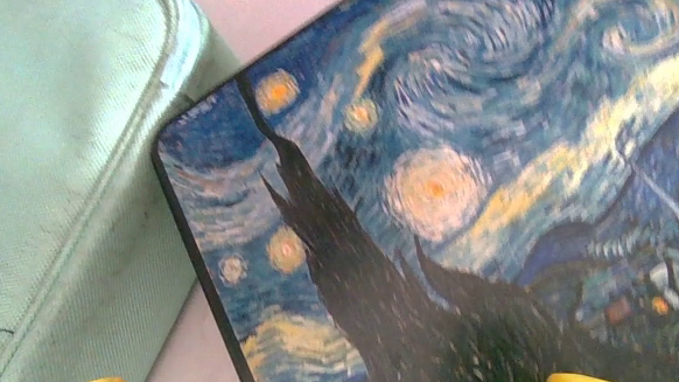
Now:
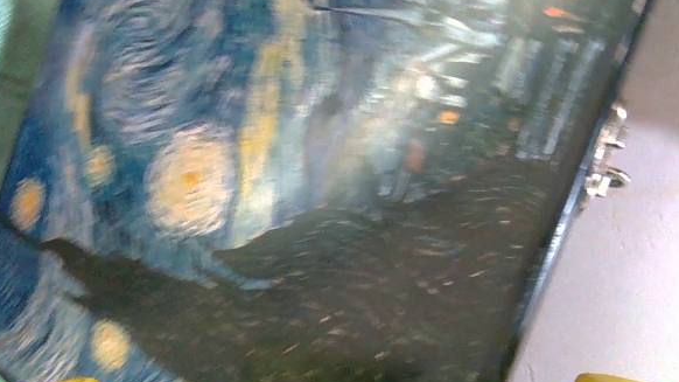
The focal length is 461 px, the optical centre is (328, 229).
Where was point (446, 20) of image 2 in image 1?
out of view
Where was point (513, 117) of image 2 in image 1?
out of view
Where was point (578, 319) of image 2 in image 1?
out of view
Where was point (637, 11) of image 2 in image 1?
out of view
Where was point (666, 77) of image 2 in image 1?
out of view
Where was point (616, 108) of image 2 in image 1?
out of view
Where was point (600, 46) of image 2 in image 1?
out of view
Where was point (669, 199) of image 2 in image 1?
out of view
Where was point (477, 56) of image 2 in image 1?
out of view
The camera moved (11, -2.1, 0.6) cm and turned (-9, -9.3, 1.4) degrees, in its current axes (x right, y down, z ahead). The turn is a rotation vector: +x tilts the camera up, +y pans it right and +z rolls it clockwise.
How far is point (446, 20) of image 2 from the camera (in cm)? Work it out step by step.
Same point in image 1: out of view, so can't triangulate
Depth ≈ 9.7 cm
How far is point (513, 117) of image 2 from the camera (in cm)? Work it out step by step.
Same point in image 1: out of view, so can't triangulate
Depth ≈ 8.9 cm
